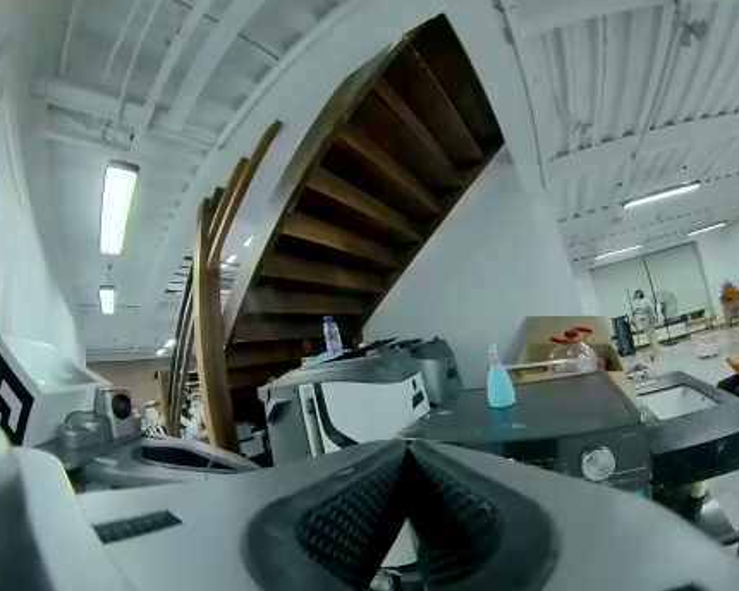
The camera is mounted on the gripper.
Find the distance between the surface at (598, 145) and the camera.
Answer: 5.9 feet
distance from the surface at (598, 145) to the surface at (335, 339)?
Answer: 10.0 feet
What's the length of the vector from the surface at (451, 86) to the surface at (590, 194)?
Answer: 9.6 feet
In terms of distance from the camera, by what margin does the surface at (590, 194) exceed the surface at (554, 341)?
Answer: 5.7 feet
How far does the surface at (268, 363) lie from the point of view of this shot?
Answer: 7.0 feet
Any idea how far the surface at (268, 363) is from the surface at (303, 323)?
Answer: 1.5 feet
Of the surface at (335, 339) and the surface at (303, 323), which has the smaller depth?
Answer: The surface at (335, 339)
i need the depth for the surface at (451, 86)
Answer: 4.4 feet
